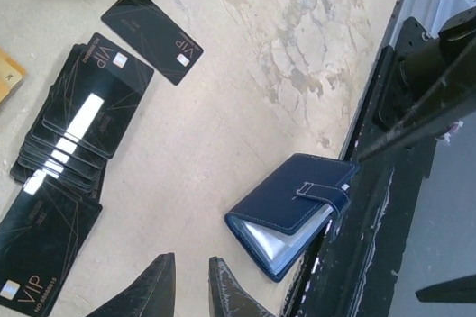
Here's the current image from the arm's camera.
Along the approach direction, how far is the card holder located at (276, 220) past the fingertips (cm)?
11.1 centimetres

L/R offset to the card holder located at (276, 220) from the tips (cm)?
5.9 centimetres right

